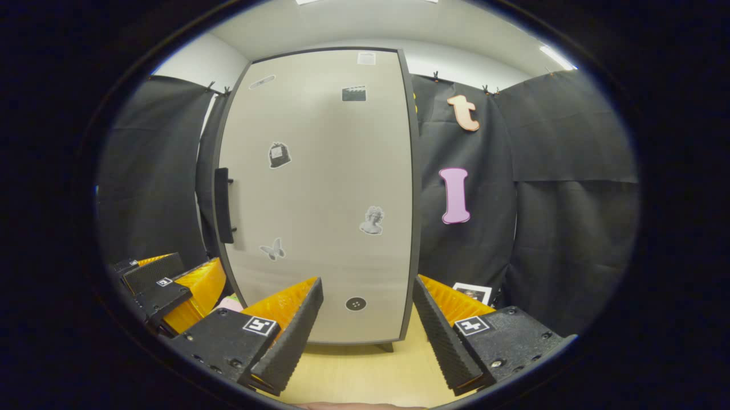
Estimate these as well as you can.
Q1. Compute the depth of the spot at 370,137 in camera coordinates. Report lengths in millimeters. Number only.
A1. 258

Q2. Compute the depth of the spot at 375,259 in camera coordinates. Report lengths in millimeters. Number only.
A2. 306

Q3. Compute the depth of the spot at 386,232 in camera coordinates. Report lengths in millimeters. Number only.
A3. 295

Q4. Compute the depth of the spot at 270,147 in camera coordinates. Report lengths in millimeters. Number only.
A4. 246

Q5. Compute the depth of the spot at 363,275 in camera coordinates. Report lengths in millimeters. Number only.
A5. 312

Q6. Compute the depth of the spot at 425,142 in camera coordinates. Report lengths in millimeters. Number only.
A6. 920

